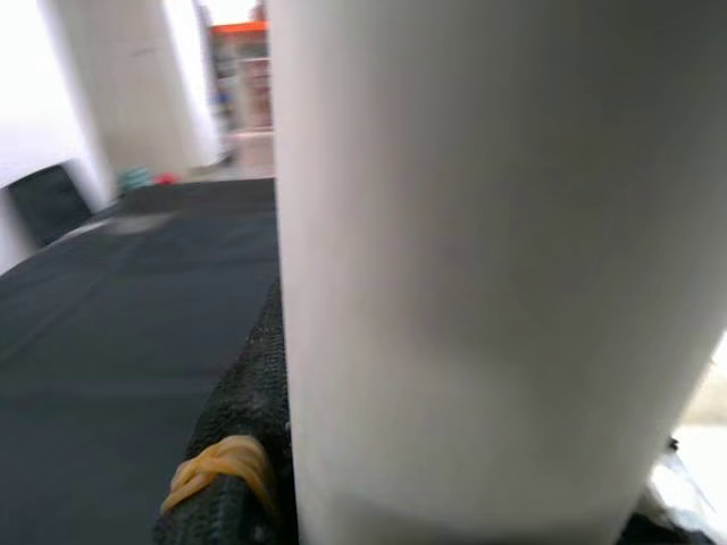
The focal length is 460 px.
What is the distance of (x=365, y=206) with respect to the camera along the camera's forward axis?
0.046 m

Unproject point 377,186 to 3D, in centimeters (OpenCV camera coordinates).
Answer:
(0.1, -0.8, 4.5)

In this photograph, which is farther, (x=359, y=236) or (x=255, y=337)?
(x=255, y=337)

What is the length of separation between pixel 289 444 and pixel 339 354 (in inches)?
0.72

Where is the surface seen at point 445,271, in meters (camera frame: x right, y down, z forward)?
(0.008, 0.001, 0.046)

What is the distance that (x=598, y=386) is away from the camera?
51mm

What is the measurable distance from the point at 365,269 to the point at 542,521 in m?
0.044

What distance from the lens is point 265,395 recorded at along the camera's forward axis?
0.063m

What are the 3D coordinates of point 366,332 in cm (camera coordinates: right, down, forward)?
(0.0, 0.7, 5.2)

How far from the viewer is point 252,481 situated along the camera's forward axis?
62 mm

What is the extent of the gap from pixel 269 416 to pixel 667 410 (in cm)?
5.1

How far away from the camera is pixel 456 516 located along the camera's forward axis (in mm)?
61

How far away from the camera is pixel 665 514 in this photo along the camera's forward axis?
6.6cm

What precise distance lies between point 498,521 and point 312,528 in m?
0.026

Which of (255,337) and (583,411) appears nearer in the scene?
(583,411)

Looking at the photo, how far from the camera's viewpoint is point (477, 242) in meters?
0.044

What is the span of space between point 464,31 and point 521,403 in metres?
0.039

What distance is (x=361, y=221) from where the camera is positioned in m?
0.047

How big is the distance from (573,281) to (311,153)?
0.029 meters

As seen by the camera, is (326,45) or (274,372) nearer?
(326,45)

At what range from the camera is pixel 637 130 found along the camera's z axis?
0.129ft
